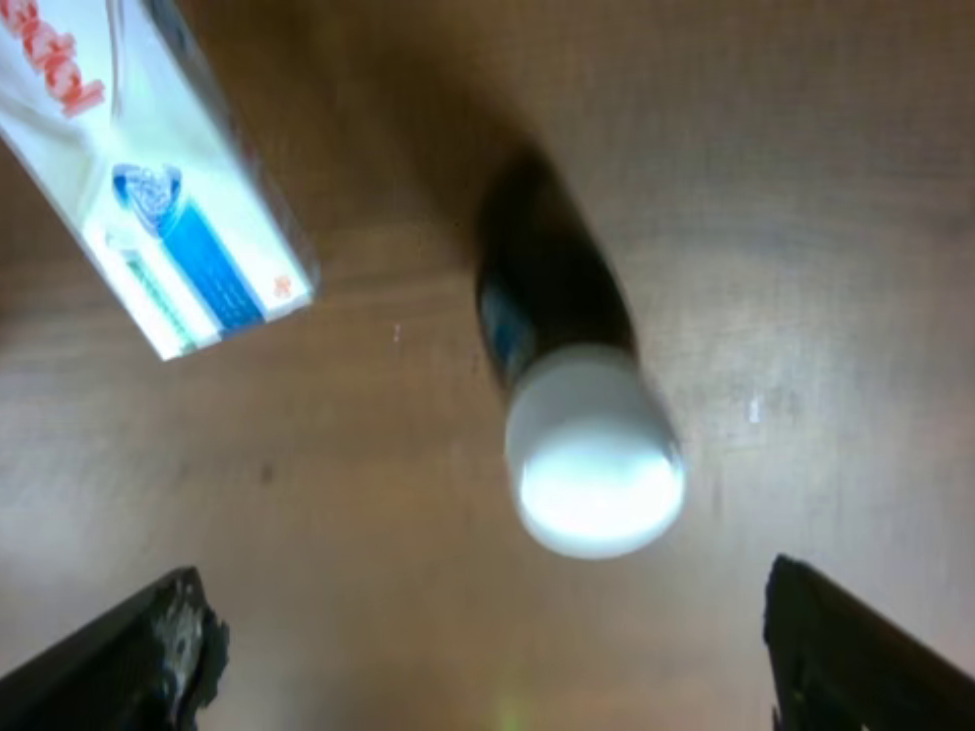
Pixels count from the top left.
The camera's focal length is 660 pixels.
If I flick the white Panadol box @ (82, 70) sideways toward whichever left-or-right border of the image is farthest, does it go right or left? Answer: right
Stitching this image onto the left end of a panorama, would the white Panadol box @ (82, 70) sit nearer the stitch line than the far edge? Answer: no
